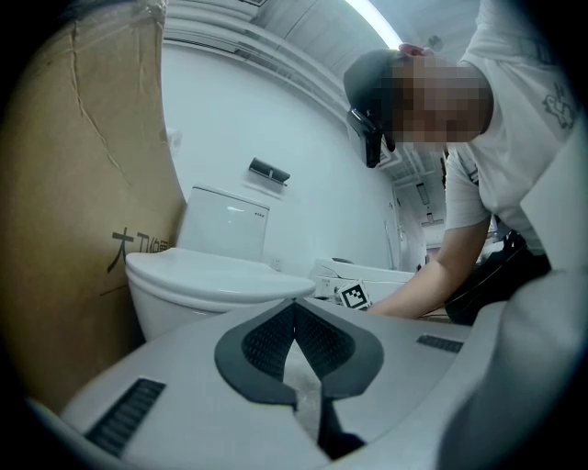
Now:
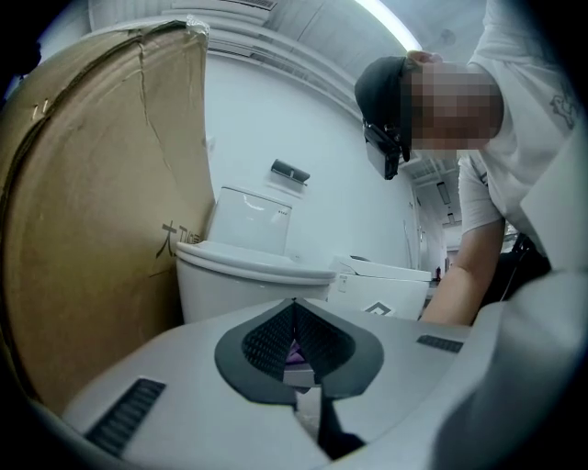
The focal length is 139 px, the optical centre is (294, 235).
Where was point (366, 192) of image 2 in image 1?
[347, 193]
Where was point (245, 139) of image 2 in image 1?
[223, 136]
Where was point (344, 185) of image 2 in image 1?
[325, 186]
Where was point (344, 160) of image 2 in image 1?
[326, 160]
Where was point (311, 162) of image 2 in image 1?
[291, 162]
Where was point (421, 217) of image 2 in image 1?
[401, 217]
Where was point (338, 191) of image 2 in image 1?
[319, 192]
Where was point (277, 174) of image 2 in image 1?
[255, 174]
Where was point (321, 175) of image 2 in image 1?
[301, 176]
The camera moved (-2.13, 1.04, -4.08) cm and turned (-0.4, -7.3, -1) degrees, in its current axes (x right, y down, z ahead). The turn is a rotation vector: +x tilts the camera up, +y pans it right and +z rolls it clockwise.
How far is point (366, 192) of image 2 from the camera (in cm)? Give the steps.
Match in image 1: (347, 193)
Lens distortion: too large to triangulate
Depth ~ 144.4 cm
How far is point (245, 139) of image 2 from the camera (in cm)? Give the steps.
Match in image 1: (223, 136)
Lens distortion: too large to triangulate
Depth ~ 87.1 cm
